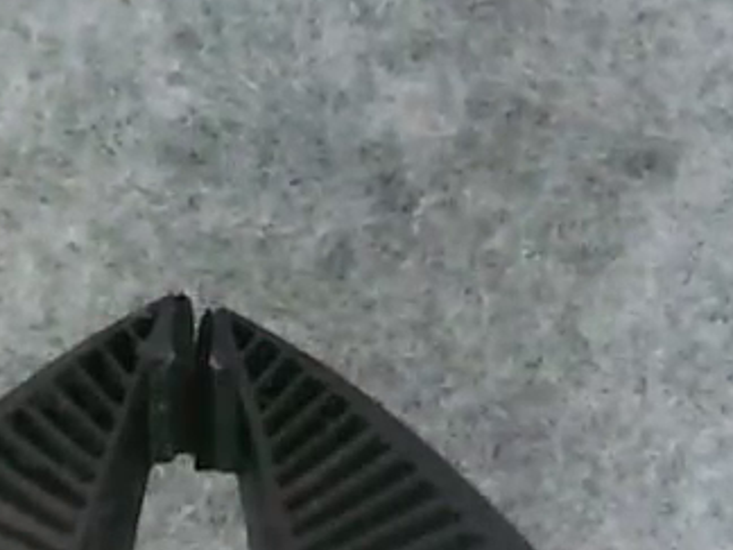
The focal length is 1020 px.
Looking at the point at (252, 145) and the point at (234, 433), the one further back is the point at (252, 145).
The segment joining the point at (252, 145) and the point at (559, 21) has a length of 0.049 m.
The point at (84, 213) lies at a distance from the point at (234, 433) of about 0.041 m.
